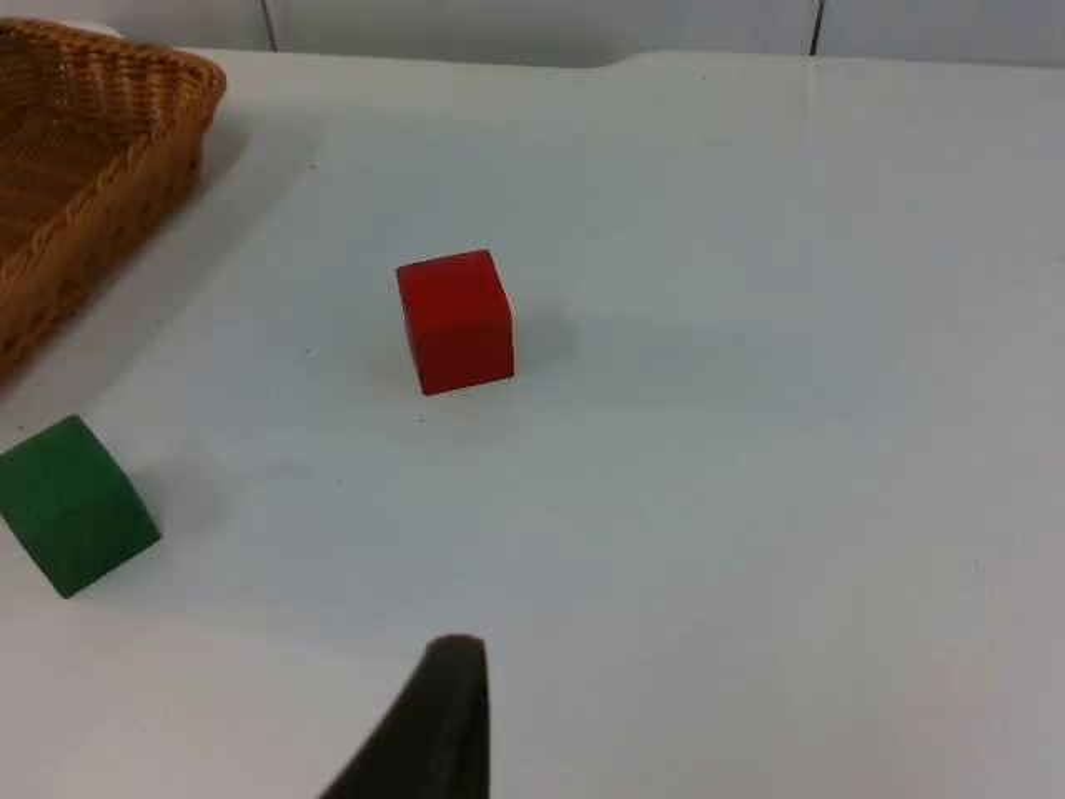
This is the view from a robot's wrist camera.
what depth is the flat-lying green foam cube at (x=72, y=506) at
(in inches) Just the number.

16.7

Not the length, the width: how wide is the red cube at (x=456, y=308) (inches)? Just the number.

2.0

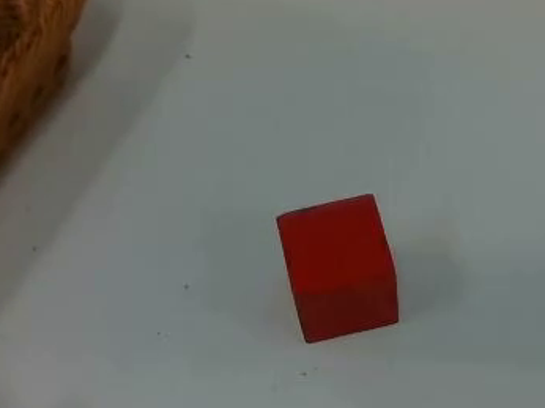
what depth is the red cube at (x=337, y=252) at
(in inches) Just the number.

17.8

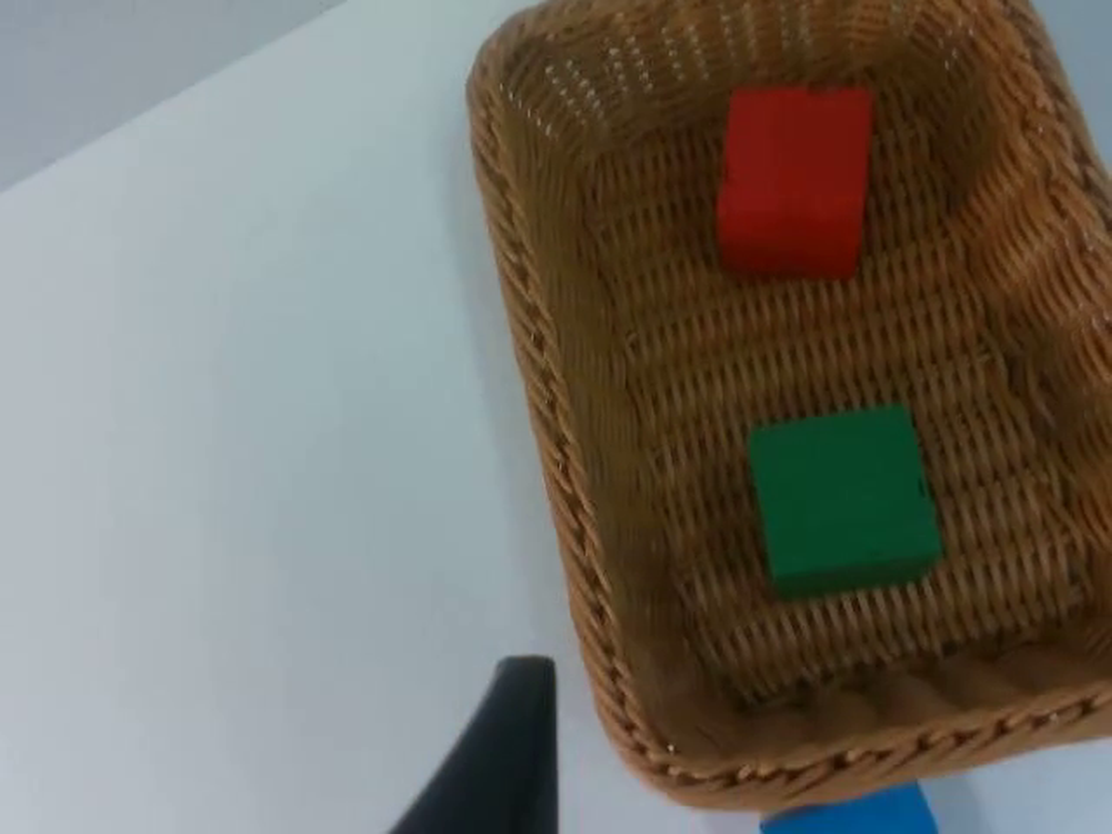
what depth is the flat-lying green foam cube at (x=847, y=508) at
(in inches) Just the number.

12.8

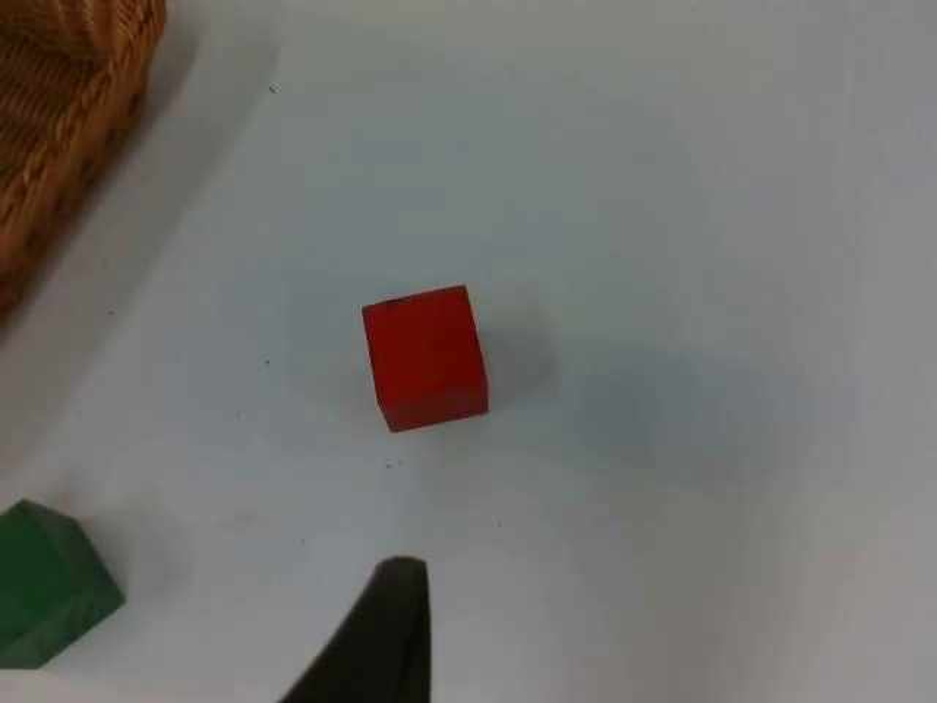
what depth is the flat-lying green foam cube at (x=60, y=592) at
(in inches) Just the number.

14.5

